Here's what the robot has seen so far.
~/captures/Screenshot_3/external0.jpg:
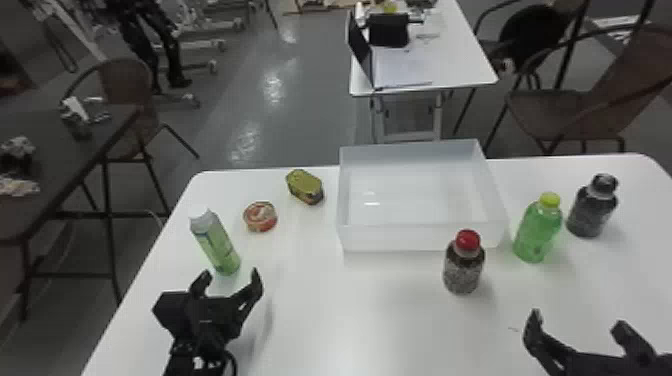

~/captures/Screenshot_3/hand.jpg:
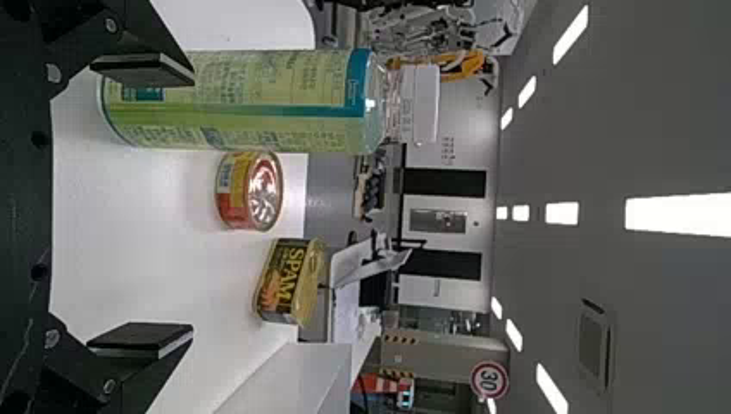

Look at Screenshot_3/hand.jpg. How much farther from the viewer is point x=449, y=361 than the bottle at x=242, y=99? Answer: 7.43 m.
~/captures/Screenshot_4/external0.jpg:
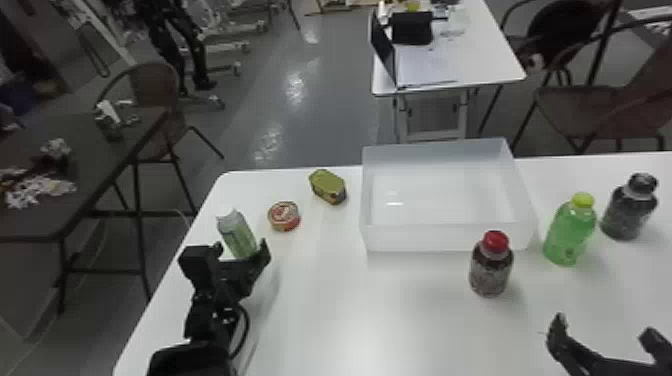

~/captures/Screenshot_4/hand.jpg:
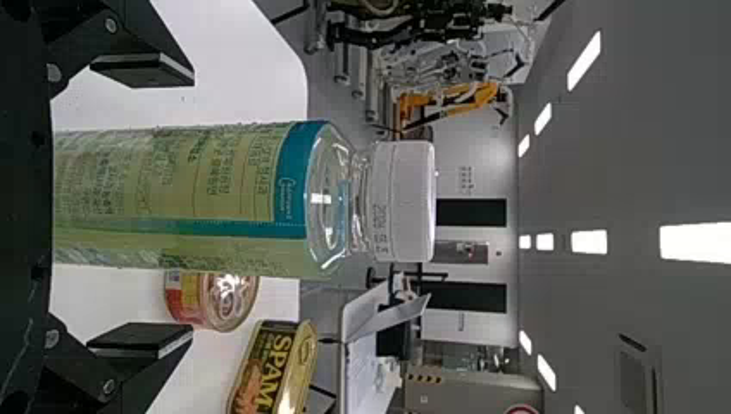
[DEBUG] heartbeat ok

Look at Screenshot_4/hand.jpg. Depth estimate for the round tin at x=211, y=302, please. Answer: 0.25 m.
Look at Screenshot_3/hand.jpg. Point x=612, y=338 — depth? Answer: 3.49 m.
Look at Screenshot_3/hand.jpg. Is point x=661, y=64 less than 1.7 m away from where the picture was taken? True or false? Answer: False.
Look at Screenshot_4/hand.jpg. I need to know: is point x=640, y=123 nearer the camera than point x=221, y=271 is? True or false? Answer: False.
